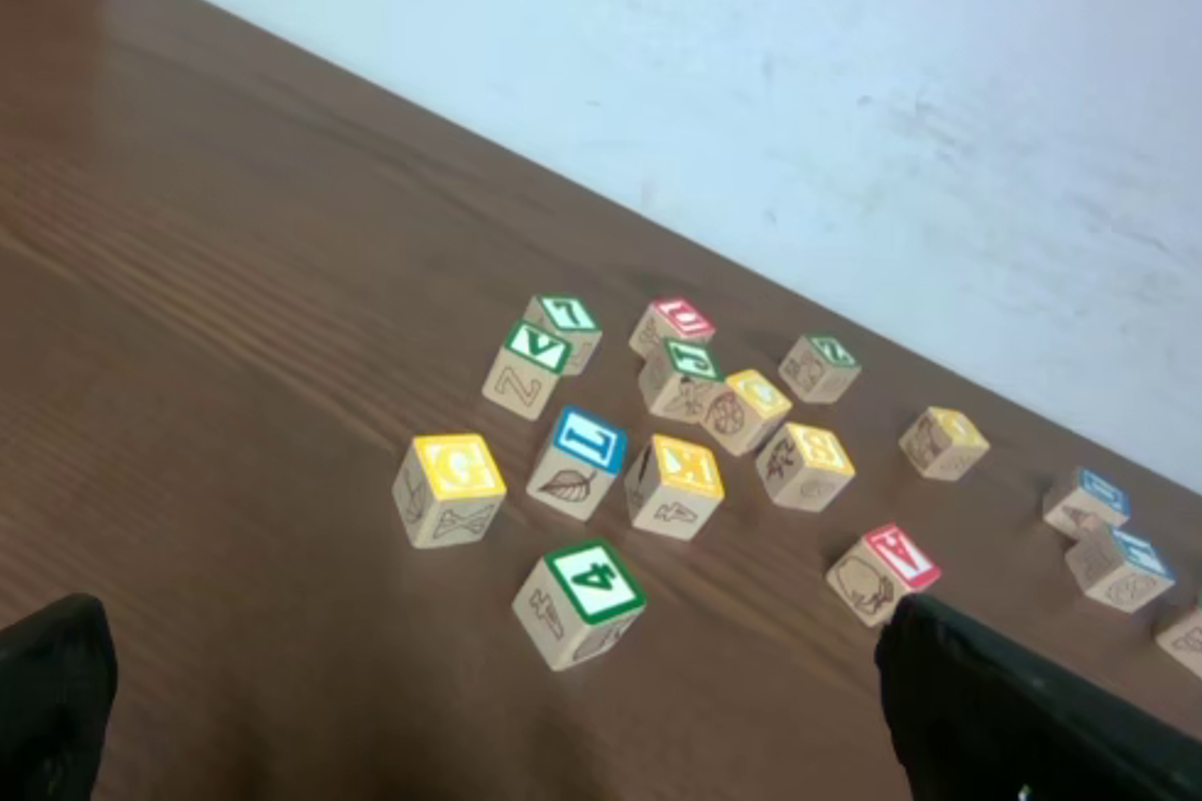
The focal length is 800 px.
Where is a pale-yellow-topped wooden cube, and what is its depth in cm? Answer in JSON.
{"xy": [804, 461], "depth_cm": 38.1}
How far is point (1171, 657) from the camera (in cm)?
41.3
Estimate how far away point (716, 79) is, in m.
0.553
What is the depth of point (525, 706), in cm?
26.5
